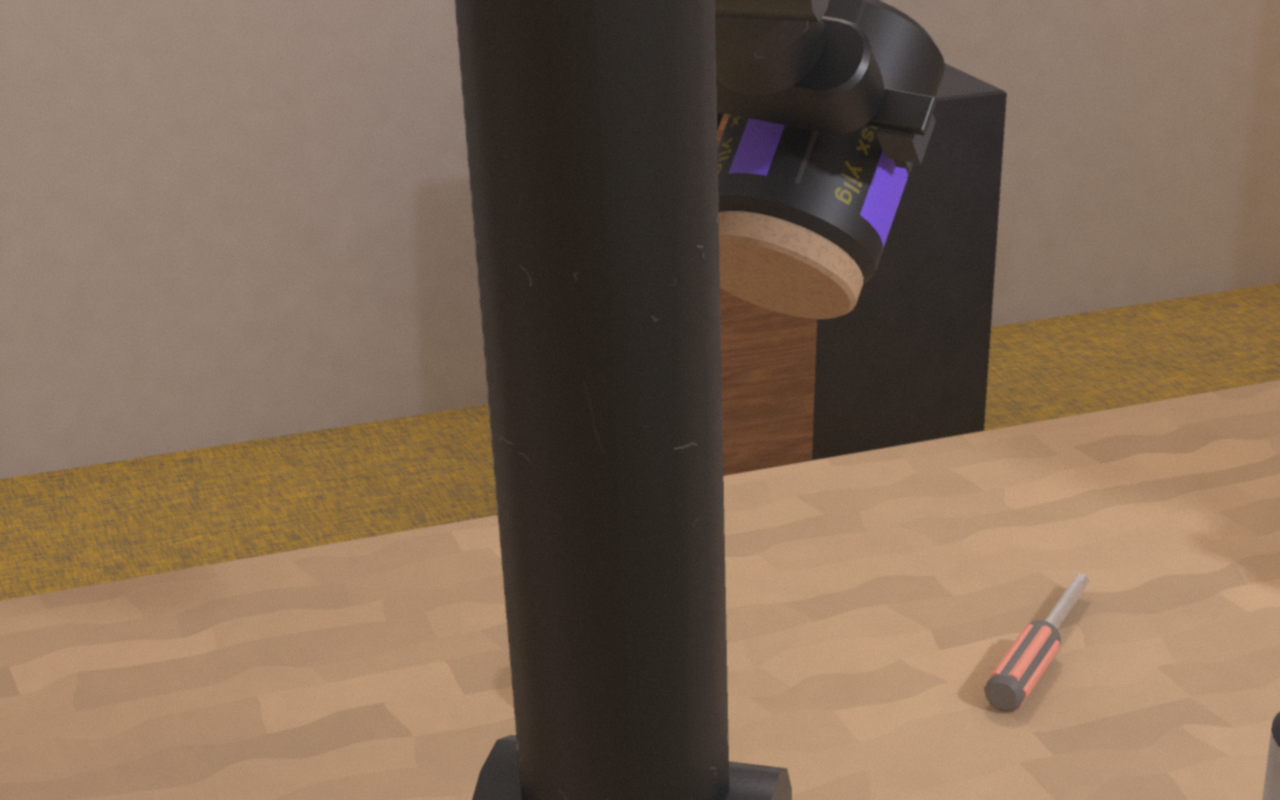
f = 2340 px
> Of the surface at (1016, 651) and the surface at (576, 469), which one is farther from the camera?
I think the surface at (1016, 651).
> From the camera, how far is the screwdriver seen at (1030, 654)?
It's roughly 1291 millimetres from the lens.
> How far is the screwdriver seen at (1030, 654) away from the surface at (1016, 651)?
That's roughly 8 millimetres.
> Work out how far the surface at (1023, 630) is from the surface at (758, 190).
My estimate is 394 millimetres.
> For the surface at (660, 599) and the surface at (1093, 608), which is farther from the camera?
My answer is the surface at (1093, 608).
